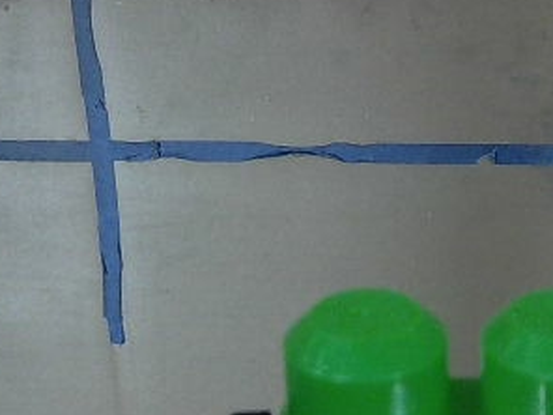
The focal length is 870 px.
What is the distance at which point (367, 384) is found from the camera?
12.9 centimetres

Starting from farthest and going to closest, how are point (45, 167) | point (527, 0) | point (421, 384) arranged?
point (45, 167) > point (527, 0) > point (421, 384)

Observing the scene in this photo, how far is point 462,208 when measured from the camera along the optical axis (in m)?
0.394

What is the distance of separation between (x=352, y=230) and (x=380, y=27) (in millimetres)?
97

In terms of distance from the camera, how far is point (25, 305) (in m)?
0.450

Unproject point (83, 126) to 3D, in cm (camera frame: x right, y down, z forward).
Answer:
(-8.7, -3.7, 40.7)

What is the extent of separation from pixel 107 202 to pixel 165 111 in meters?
0.055

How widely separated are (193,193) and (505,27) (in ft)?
0.530

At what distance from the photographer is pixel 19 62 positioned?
400 mm

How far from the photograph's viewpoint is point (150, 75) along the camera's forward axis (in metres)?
0.393

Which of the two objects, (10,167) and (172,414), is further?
(172,414)

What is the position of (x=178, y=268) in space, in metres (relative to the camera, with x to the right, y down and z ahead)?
(-0.046, 0.029, 0.428)

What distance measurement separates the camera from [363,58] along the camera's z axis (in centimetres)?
37.4

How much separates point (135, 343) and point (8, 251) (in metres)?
0.075

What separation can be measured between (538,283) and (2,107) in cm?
26.0

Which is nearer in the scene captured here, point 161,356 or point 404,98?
point 404,98

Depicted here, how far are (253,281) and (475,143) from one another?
126 mm

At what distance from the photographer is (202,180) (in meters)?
0.409

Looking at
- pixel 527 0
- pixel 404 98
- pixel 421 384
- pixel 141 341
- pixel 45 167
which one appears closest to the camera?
pixel 421 384

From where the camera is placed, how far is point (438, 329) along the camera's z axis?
136 millimetres

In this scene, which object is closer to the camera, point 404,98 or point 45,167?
point 404,98

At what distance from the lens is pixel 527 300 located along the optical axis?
0.141m

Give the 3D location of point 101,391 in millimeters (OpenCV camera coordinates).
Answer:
(-87, 92, 463)
